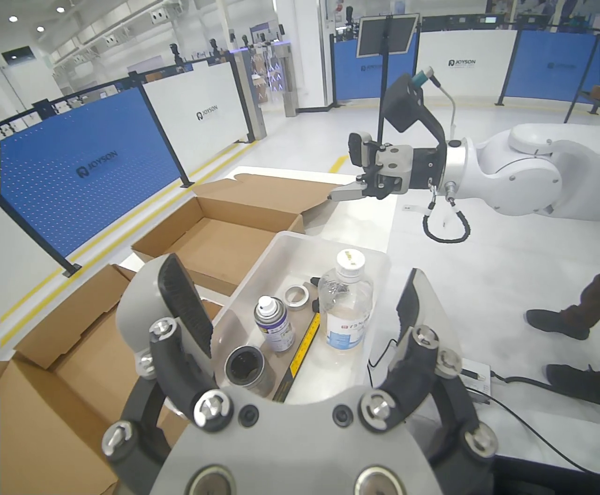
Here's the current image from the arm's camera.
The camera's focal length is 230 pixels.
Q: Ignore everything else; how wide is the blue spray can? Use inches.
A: 1.5 in.
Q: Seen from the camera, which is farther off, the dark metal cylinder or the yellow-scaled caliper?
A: The yellow-scaled caliper.
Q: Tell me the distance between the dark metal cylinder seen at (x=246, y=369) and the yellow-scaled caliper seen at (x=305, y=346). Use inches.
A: 3.9 in.
